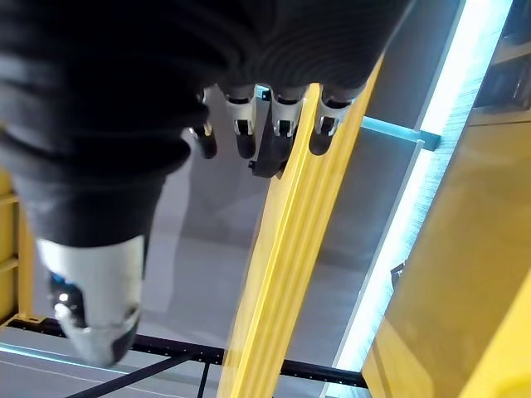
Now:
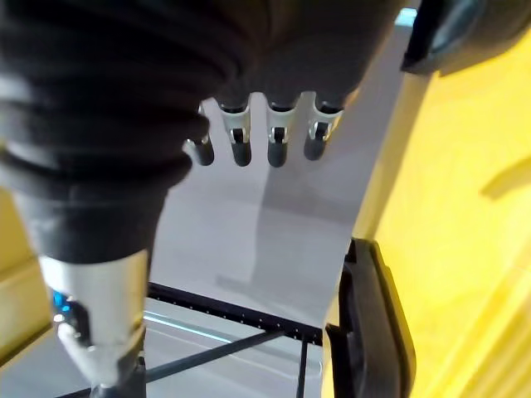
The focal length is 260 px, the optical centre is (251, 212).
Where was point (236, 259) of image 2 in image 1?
[168, 297]
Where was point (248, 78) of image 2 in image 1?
on the gripper
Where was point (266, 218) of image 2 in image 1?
[195, 257]
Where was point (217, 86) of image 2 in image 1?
on the gripper
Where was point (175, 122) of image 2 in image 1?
on the gripper
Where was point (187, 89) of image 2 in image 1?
on the gripper
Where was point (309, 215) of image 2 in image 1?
[231, 253]
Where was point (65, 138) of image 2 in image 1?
on the gripper
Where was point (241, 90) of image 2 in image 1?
on the gripper
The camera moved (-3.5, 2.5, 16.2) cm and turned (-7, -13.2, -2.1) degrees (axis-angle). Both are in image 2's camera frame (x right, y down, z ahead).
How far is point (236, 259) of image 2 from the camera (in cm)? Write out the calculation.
Match in image 1: (168, 297)
Lens distortion: small
Corrected for the turn = (168, 297) rotated by (7, 13.2, 2.1) degrees = (230, 258)
Shift in x = 230 - 236 = -6 px, too small to triangulate
Depth: about 95.5 cm
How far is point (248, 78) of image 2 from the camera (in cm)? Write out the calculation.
Match in image 1: it moves with the camera, so can't triangulate
Depth: about 9.7 cm
